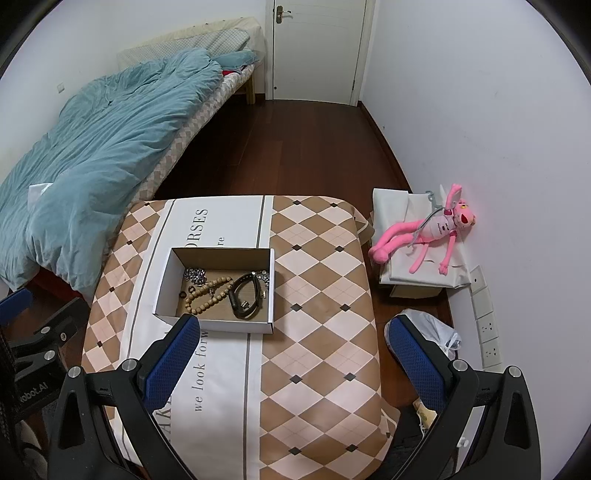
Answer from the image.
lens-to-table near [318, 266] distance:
42 centimetres
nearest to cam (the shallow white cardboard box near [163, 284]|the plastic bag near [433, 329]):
the shallow white cardboard box
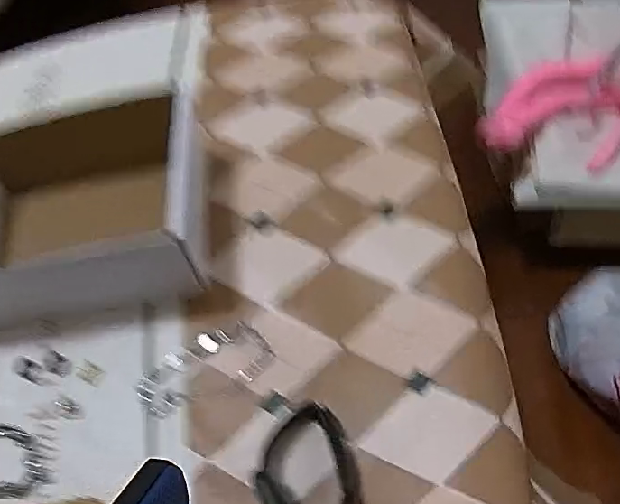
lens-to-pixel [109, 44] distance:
49 centimetres
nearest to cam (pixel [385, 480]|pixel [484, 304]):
pixel [385, 480]
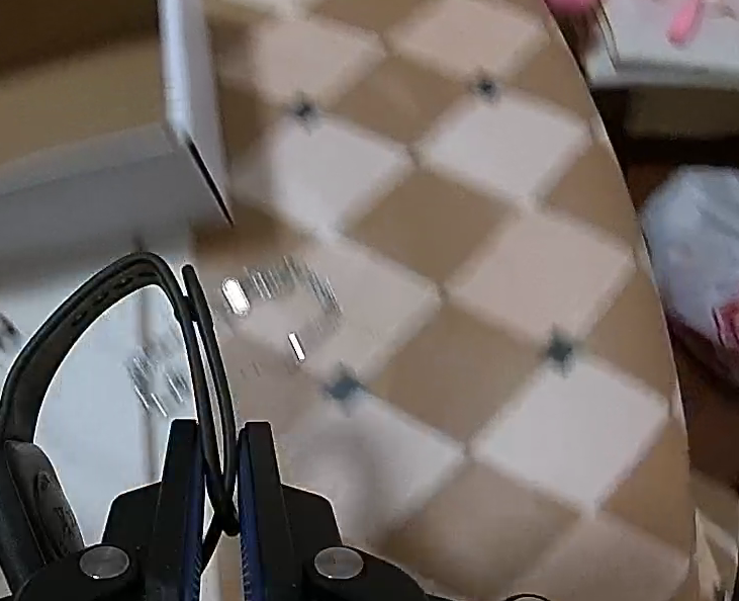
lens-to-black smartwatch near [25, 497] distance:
10 centimetres
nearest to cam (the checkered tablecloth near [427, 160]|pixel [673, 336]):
the checkered tablecloth near [427, 160]
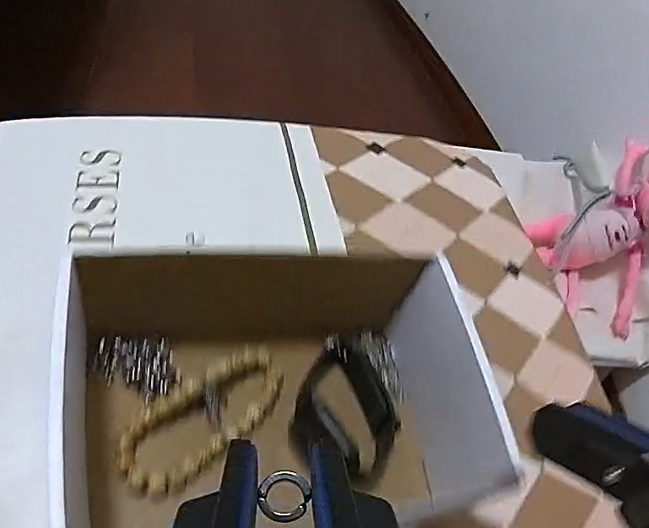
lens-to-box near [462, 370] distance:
23 centimetres
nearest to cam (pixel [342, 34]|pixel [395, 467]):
pixel [395, 467]
